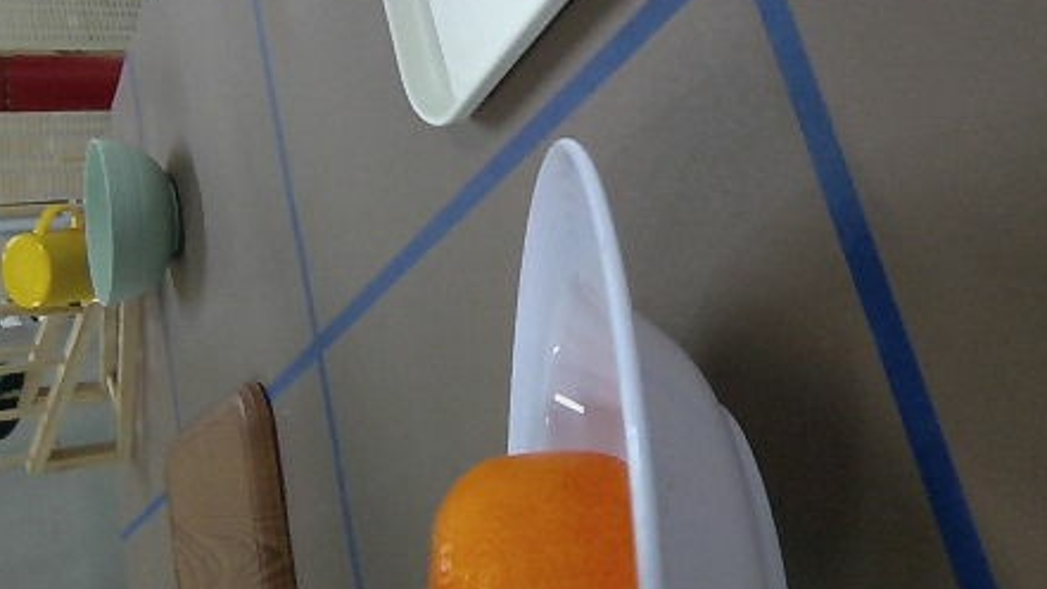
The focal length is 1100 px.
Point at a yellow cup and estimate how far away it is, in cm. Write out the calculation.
Pixel: (46, 271)
Opposite edges: (39, 218), (51, 308)
Size in the image = √((51 - 39)² + (308 - 218)²) = 91 px
True size ≈ 8.5 cm
Depth = focal length × true size / size in the image = 1100 × 8.5 / 91 = 102.7 cm
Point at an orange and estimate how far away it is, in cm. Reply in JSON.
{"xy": [530, 556], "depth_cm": 18.8}
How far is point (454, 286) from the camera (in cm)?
44.1
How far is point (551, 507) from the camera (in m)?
0.19
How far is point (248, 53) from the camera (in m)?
0.69
